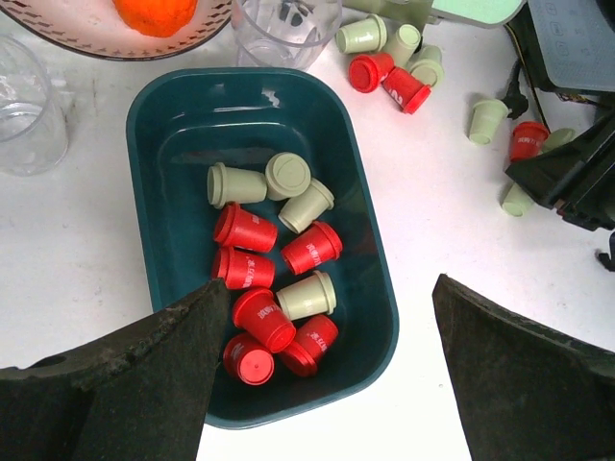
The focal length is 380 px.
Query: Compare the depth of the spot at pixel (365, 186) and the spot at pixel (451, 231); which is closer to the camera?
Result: It looks like the spot at pixel (365, 186) is nearer.
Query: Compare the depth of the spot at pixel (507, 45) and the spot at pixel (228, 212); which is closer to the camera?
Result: It looks like the spot at pixel (228, 212) is nearer.
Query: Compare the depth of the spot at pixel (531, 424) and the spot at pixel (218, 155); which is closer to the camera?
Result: It looks like the spot at pixel (531, 424) is nearer.
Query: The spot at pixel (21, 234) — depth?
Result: 26.8 cm from the camera.
